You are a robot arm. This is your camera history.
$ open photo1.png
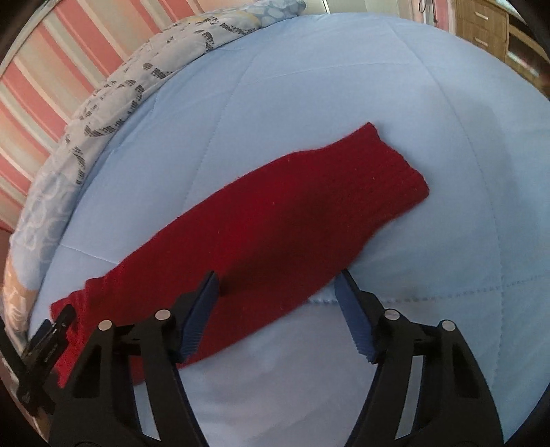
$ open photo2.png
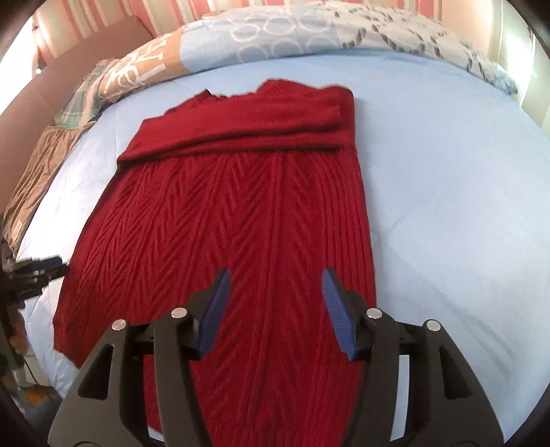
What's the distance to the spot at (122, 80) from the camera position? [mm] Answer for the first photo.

I'd estimate 339 millimeters.

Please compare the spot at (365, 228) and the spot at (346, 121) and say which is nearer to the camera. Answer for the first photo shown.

The spot at (365, 228) is closest.

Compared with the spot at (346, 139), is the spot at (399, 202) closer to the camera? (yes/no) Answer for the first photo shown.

yes

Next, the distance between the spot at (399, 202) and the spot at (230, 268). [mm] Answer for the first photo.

Around 118 millimeters, point to point.

